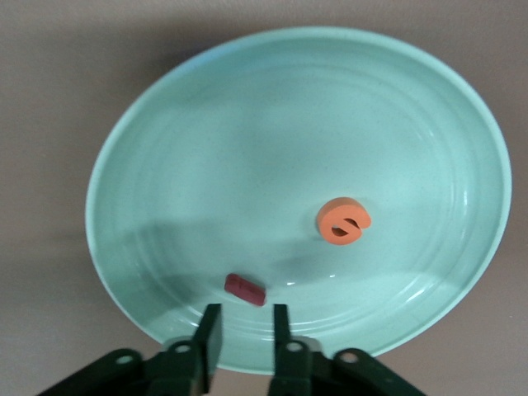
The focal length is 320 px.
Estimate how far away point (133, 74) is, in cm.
13.2
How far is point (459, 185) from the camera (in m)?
0.155
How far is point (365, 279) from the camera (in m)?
0.189
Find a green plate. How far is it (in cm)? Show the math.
Location: (217, 171)
Edge pixels: (87, 232), (508, 161)
Apparent size = sqrt((508 - 87)^2 + (232 - 161)^2) = 427 px
Actual size: about 18.4 cm
Depth = focal length * actual size / apparent size = 320 * 18.4 / 427 = 13.8 cm
